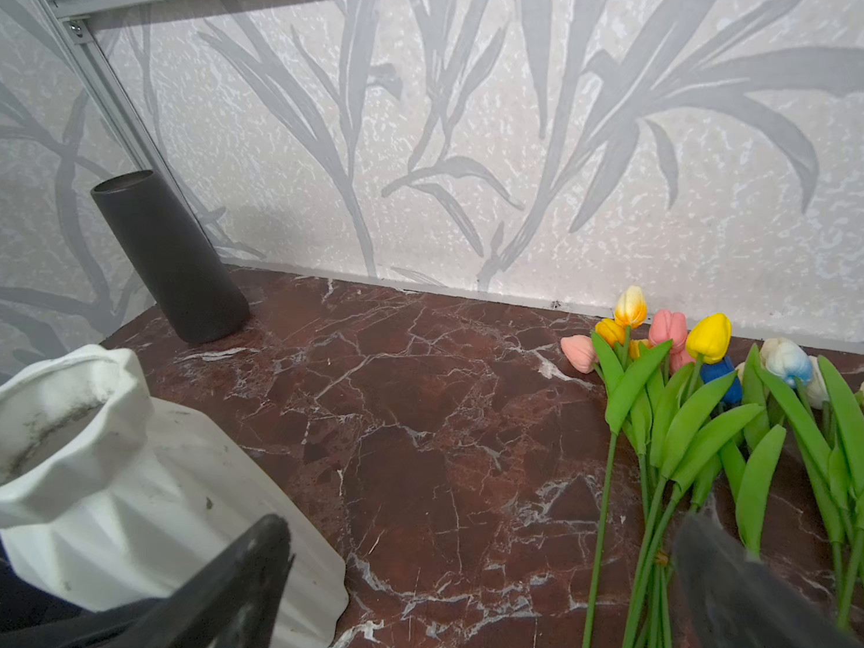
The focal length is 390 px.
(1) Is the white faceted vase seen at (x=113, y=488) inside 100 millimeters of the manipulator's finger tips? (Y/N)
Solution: N
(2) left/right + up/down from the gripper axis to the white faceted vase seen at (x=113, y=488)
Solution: 148 millimeters to the left, then 46 millimeters down
